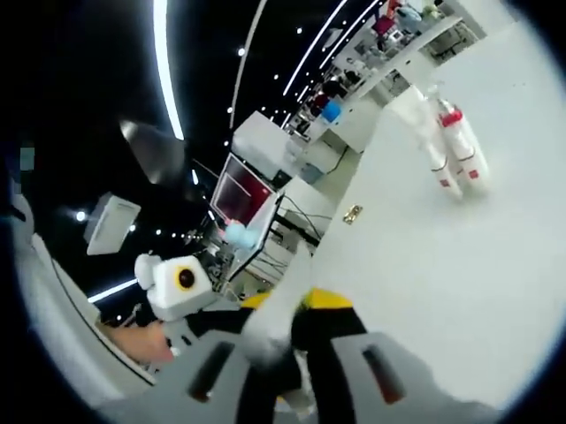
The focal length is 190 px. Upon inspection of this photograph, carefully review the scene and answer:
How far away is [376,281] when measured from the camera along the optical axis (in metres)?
0.291

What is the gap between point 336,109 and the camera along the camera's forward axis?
107.09 inches

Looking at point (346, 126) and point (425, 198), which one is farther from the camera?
point (346, 126)

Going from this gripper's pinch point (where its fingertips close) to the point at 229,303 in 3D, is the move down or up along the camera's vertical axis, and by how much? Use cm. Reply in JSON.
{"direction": "down", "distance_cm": 5.9}

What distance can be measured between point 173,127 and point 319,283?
274.3cm

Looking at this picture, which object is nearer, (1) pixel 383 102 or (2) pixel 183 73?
(2) pixel 183 73

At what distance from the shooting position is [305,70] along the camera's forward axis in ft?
15.110

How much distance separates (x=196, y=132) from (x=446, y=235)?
4.022 m

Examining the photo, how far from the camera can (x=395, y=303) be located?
22.4 cm

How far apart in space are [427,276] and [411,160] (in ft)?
1.053

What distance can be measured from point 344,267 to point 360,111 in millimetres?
2589

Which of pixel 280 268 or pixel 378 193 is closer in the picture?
pixel 378 193

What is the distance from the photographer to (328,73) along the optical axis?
183.00 inches

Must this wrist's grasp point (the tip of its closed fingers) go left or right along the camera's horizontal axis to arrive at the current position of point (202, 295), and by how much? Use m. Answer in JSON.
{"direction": "left", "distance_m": 0.113}

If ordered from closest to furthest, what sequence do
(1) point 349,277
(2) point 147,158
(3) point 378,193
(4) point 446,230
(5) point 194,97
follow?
(4) point 446,230 < (1) point 349,277 < (3) point 378,193 < (2) point 147,158 < (5) point 194,97

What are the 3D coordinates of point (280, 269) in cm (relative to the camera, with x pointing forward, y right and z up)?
(181.9, -15.5, -64.7)

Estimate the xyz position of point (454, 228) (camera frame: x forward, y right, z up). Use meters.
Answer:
(0.203, 0.240, -0.033)

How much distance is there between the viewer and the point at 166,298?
13.2 centimetres

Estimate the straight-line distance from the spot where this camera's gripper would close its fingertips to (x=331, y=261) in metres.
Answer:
0.357

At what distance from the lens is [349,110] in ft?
7.843

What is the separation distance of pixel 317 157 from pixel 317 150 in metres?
0.152

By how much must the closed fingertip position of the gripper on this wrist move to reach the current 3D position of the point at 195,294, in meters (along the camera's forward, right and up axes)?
(0.031, -0.117, -0.037)

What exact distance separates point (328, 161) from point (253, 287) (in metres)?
2.935

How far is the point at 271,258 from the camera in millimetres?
1803

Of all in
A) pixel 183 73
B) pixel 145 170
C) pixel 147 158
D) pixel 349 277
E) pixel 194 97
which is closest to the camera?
pixel 349 277

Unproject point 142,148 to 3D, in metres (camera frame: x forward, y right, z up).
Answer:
(0.526, -0.614, 0.233)

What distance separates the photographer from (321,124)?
3105 mm
